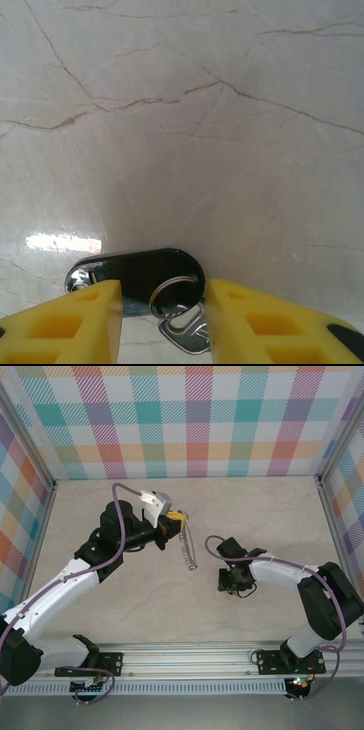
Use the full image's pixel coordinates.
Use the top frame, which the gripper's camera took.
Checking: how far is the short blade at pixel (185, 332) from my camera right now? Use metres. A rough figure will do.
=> 0.11 m
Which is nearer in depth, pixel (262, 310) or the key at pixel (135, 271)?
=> pixel (262, 310)
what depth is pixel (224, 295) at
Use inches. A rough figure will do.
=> 3 in
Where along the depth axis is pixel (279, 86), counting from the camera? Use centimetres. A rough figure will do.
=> 8 cm
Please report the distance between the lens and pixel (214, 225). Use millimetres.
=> 93 mm
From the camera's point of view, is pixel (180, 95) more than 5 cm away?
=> yes
